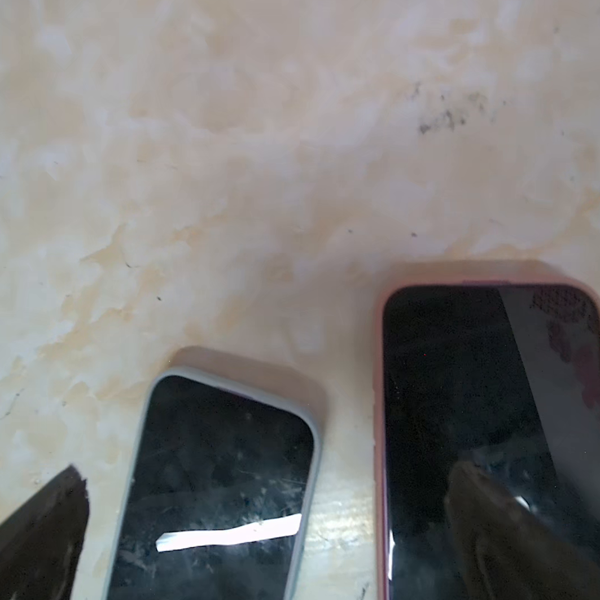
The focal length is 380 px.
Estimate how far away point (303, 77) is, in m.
0.165
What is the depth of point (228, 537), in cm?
14.8
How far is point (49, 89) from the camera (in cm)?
19.4
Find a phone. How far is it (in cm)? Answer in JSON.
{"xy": [227, 452], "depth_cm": 15.0}
